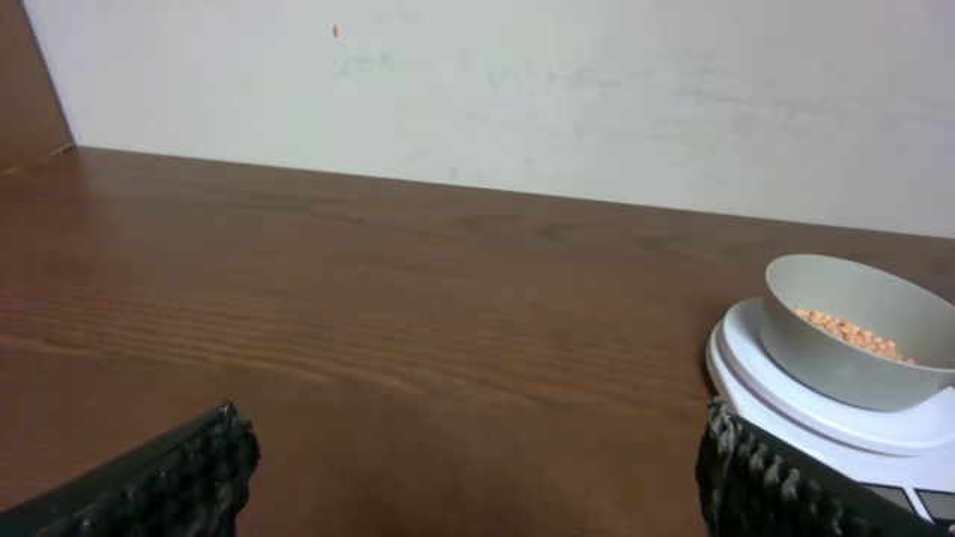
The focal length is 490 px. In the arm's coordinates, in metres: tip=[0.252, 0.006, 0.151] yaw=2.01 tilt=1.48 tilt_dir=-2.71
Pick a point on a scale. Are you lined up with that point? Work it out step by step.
Scale: pixel (890, 448)
Spot straight below the gripper: below the image
Error right in the image: about 0.246 m
Error up in the image: about 0.117 m
Image right, in the arm's axes = (cos(yaw), sin(yaw)) = (cos(2.01), sin(2.01)) = (-0.425, 0.905)
Image up, in the arm's axes = (-sin(yaw), cos(yaw)) = (-0.905, -0.425)
Move = error right * image right + error up * image up = 0.246 * (-0.425, 0.905) + 0.117 * (-0.905, -0.425) = (-0.210, 0.173) m
Target = tip + move = (0.252, 0.006) + (-0.210, 0.173) = (0.042, 0.179) m
Distance to move = sqrt((-0.210)^2 + 0.173^2) = 0.272 m
Lined up (within 0.02 m)? 0.272 >= 0.02, so no
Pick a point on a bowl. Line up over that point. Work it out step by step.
Bowl: pixel (833, 285)
Spot straight below the gripper: below the image
Error right in the image: about 0.263 m
Error up in the image: about 0.227 m
Image right, in the arm's axes = (cos(yaw), sin(yaw)) = (cos(2.01), sin(2.01)) = (-0.425, 0.905)
Image up, in the arm's axes = (-sin(yaw), cos(yaw)) = (-0.905, -0.425)
Move = error right * image right + error up * image up = 0.263 * (-0.425, 0.905) + 0.227 * (-0.905, -0.425) = (-0.317, 0.142) m
Target = tip + move = (0.252, 0.006) + (-0.317, 0.142) = (-0.065, 0.148) m
Distance to move = sqrt((-0.317)^2 + 0.142^2) = 0.347 m
Lined up before the move (within 0.02 m)? 0.347 >= 0.02, so no
